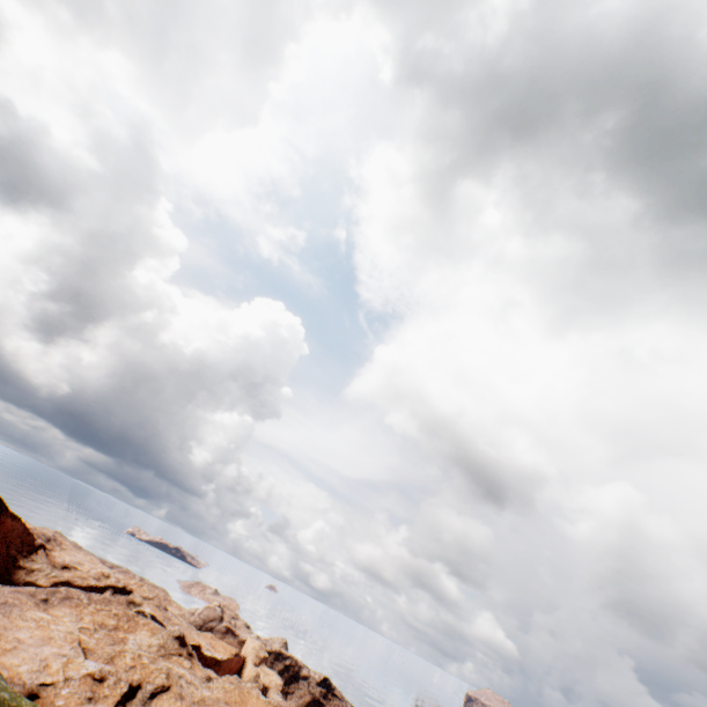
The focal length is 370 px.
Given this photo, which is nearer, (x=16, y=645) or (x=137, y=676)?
(x=16, y=645)

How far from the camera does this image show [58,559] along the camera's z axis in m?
67.3

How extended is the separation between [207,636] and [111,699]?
1866 inches

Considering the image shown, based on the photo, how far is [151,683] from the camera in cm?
3824

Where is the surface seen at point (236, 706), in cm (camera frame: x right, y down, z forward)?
(-1401, 4246, 4408)

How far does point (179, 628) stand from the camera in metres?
56.0

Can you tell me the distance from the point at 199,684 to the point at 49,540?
45711mm

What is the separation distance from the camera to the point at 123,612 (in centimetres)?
5534

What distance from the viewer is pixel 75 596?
51.2 metres

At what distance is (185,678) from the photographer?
44591mm

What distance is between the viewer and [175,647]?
2101 inches

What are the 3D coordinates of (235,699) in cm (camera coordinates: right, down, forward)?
(-1447, 4256, 4508)

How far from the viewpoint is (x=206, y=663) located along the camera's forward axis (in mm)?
64760

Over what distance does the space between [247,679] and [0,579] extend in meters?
45.1

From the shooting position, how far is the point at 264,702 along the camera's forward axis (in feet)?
155

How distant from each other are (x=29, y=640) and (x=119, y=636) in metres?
17.6

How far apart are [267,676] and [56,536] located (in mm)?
51101

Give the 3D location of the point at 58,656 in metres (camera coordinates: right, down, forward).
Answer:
(-28.38, 29.23, 35.64)

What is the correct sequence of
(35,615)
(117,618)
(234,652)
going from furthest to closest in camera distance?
(234,652), (117,618), (35,615)

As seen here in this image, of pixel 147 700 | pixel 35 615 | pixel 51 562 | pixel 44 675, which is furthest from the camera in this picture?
pixel 51 562

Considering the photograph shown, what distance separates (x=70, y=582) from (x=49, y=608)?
1926 cm

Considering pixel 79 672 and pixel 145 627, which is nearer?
pixel 79 672

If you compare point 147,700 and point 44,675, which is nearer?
point 44,675
